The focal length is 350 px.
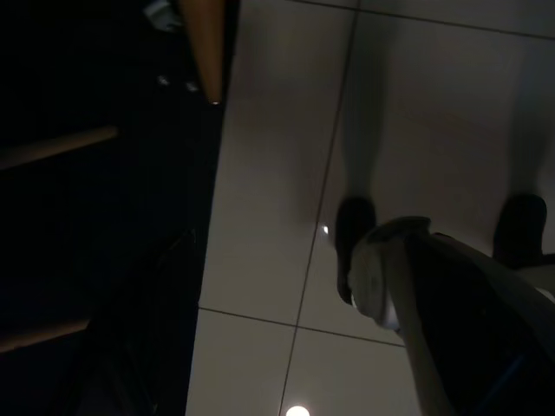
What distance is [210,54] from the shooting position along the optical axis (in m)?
0.432

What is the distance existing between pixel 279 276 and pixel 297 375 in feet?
0.661

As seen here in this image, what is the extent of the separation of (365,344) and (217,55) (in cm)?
55.7

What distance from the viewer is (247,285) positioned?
0.666 meters

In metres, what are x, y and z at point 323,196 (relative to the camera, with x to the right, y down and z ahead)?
(0.079, -0.017, 0.624)

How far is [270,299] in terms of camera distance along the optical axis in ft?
2.187

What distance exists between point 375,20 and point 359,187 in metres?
0.275

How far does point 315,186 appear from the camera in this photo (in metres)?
0.623

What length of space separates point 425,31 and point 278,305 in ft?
1.769

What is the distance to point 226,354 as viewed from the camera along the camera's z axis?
2.254 ft

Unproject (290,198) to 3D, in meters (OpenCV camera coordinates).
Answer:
(0.021, -0.012, 0.631)

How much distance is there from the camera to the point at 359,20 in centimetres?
57.5

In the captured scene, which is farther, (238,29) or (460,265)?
(238,29)

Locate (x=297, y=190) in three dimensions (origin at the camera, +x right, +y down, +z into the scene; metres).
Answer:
(0.033, -0.028, 0.627)

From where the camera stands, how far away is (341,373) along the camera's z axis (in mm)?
673

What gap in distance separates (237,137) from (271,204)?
0.434 feet

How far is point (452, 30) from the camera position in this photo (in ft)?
1.877

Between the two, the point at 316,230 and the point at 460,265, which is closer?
the point at 460,265

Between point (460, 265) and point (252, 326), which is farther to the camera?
point (252, 326)

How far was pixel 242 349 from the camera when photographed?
0.684 metres
